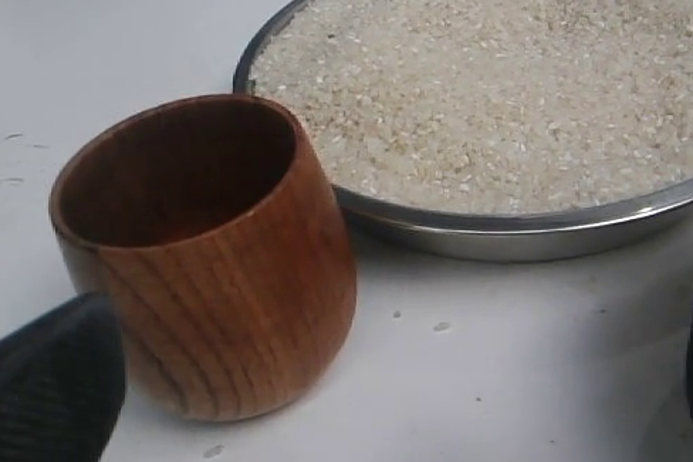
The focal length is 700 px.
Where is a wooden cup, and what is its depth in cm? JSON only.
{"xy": [198, 213], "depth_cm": 22.5}
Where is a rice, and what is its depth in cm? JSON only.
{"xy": [510, 77], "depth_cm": 28.0}
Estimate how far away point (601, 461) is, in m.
0.188
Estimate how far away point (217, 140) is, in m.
0.213
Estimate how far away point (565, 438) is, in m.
0.195
